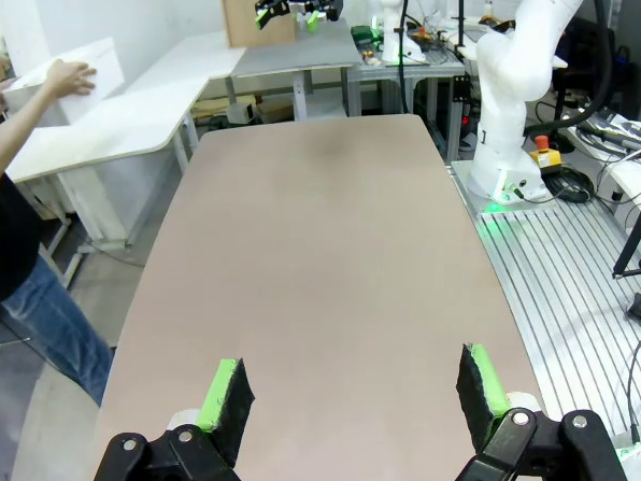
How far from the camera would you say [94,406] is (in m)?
1.422

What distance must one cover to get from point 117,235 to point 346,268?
1931 millimetres

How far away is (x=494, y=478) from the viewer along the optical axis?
0.067m

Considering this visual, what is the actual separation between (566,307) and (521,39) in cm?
55.7

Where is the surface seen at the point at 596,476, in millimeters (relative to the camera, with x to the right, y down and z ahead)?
(61, 52, 59)

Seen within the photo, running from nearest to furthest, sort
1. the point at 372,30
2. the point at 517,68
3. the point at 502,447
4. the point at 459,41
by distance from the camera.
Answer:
the point at 502,447 < the point at 517,68 < the point at 459,41 < the point at 372,30

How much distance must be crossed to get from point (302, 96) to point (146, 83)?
3.104 feet

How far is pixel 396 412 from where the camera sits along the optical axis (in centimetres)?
43.8

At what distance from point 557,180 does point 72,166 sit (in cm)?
151.5

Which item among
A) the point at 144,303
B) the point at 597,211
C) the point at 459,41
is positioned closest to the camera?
the point at 144,303

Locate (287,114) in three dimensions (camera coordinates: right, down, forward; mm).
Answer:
(-216, -823, 2450)

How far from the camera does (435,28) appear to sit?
2.345 m

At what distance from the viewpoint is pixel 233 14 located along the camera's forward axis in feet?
6.618

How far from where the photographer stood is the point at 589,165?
1.013 meters

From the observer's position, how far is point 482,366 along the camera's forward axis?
110 mm

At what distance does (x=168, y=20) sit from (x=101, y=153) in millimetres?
2433

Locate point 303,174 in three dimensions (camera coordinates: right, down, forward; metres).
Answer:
(-0.036, -0.143, 0.836)

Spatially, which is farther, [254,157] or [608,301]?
[254,157]

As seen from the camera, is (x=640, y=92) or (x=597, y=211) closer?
(x=597, y=211)

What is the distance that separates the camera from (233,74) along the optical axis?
5.943 ft

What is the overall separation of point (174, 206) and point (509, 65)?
772 millimetres

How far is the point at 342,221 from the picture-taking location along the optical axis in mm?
713

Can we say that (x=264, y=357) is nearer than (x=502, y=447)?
No
